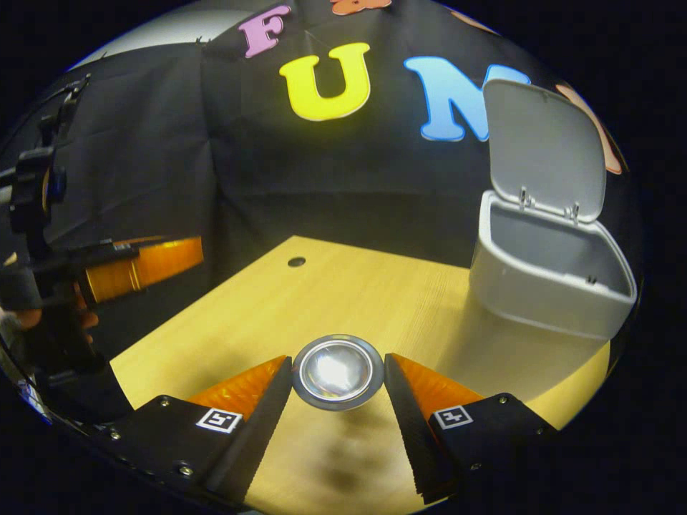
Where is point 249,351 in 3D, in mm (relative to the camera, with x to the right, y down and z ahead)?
(-177, 199, 369)

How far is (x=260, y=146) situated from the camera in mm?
652

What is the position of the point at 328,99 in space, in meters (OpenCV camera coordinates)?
(-0.039, -0.490, 0.476)

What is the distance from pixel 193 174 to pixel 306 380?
1018mm

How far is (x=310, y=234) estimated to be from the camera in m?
0.798

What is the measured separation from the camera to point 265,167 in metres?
0.693

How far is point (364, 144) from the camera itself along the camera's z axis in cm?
54.6

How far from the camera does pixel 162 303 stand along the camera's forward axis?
0.902 metres

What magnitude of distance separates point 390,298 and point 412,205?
1.014 feet

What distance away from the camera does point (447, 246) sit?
2.056 ft

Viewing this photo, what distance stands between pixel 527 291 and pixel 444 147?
495mm

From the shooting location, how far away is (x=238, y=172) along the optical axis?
73.0cm

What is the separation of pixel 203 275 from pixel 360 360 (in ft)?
3.729

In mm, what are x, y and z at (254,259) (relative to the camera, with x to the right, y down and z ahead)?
(-380, 7, 922)

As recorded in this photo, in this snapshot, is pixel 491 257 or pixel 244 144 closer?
pixel 491 257

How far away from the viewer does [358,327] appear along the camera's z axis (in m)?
0.407

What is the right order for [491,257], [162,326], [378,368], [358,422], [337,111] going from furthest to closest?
[337,111]
[162,326]
[358,422]
[491,257]
[378,368]

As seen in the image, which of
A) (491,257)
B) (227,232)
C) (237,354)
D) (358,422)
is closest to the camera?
(491,257)

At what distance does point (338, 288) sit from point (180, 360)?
407 millimetres

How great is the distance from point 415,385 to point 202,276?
118.6cm

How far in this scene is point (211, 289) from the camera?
1053 millimetres

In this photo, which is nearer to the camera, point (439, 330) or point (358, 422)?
point (358, 422)

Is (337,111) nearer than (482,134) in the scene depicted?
No
